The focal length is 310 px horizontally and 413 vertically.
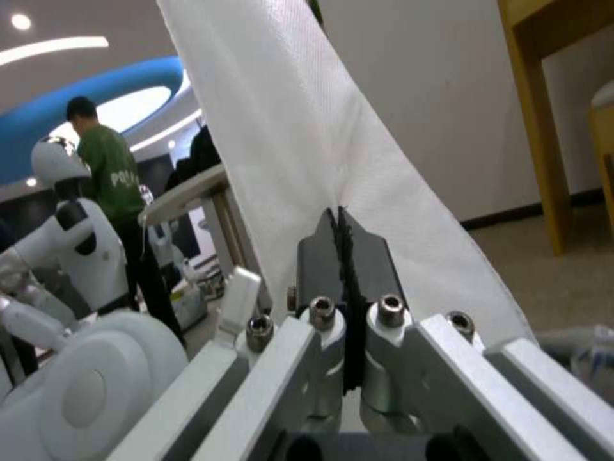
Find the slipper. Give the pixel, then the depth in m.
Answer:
(307, 147), 0.154 m

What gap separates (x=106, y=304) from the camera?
1364mm

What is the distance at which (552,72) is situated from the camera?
1492 millimetres

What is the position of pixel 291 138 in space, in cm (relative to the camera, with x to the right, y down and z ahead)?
(-0.8, -3.4, 15.3)

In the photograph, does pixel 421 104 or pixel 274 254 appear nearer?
pixel 274 254

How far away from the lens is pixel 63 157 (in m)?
1.360

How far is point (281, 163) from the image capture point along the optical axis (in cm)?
15.3

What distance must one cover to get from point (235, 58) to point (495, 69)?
1853 mm

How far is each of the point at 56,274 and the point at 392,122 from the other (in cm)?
187.4

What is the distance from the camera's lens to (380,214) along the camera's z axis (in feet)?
0.522

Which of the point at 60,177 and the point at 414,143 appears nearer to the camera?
the point at 60,177

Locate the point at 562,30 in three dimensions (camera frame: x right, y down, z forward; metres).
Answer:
(1.097, -0.649, 1.339)

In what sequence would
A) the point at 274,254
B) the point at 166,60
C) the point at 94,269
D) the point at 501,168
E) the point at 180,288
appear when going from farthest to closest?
the point at 166,60 > the point at 180,288 > the point at 501,168 > the point at 94,269 > the point at 274,254

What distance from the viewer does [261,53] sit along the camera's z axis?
152 millimetres

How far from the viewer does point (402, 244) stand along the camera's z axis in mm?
158

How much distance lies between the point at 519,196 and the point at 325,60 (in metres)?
1.873

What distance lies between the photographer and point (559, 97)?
1492 millimetres

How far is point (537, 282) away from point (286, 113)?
4.316 ft
